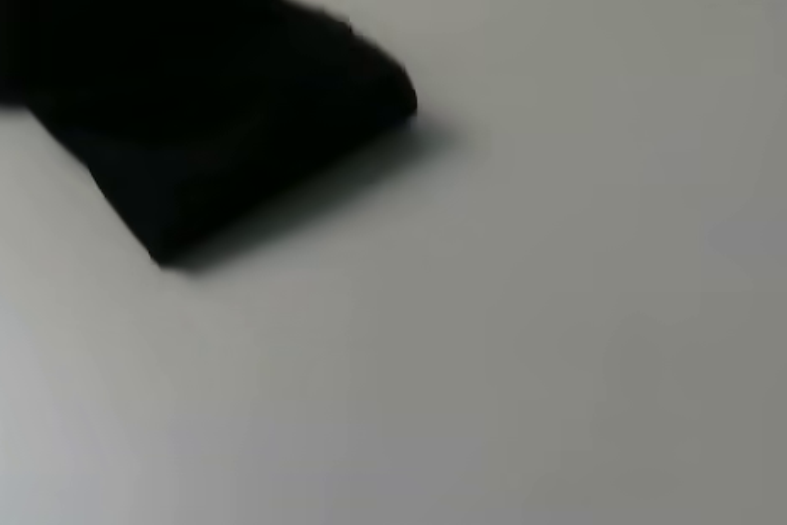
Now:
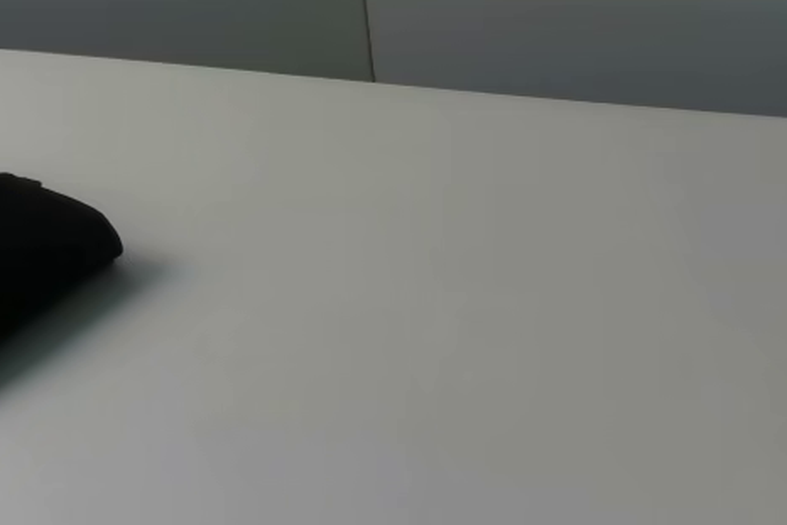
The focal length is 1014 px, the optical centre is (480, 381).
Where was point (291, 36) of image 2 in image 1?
out of view
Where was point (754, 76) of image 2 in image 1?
out of view
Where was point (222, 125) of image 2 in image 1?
out of view
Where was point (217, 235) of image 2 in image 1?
[510, 108]
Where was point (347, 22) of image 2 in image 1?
out of view
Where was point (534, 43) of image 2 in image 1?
out of view
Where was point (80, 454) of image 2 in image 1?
[345, 311]
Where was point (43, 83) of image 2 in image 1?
out of view
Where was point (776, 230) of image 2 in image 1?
out of view
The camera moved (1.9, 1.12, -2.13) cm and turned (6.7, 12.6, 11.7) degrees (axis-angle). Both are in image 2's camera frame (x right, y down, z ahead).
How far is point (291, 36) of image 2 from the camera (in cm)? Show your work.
Same point in image 1: out of view, so can't triangulate
Estimated depth ≈ 81.5 cm
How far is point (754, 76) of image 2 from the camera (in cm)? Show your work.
Same point in image 1: out of view, so can't triangulate
Estimated depth ≈ 75.8 cm
